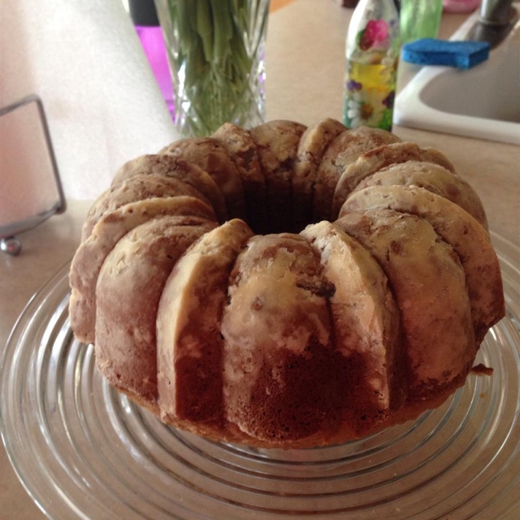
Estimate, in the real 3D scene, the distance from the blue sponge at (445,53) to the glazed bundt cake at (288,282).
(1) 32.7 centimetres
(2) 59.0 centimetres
(2)
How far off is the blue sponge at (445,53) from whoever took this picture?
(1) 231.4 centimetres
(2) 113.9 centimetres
(2)
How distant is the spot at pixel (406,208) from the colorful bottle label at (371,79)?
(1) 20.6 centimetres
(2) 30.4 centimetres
(2)
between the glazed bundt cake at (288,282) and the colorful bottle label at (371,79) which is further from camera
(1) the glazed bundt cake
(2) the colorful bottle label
(2)
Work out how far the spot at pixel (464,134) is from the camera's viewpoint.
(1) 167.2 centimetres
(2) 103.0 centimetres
(2)
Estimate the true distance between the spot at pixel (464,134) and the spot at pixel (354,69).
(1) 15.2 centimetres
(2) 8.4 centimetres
(1)
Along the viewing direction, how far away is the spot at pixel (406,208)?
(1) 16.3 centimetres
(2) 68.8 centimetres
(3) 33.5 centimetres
(2)
